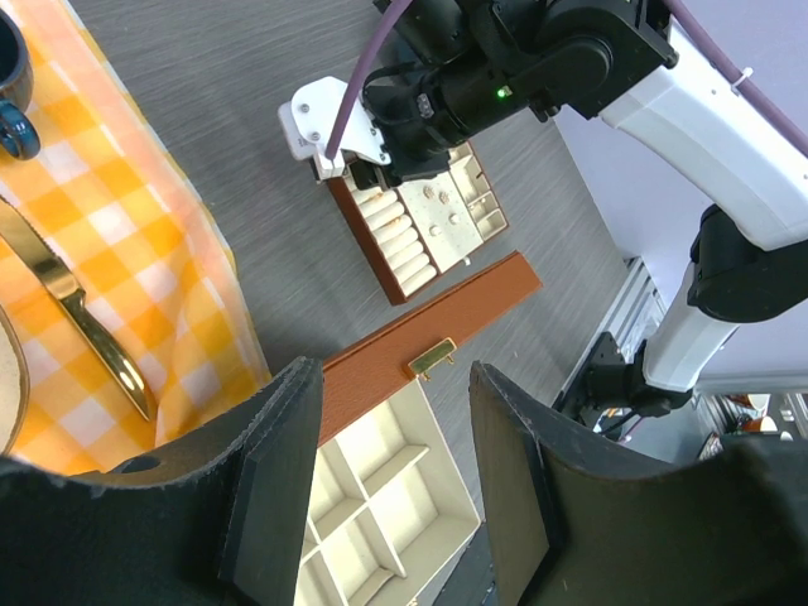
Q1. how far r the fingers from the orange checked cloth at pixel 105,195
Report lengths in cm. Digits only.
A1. 32

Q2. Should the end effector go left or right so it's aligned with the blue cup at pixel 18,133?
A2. left

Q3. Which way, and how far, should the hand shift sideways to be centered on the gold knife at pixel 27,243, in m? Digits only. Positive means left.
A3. +0.25

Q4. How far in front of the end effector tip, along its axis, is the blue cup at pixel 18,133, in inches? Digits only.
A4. 8

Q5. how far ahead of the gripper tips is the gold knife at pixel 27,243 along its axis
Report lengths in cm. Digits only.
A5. 17

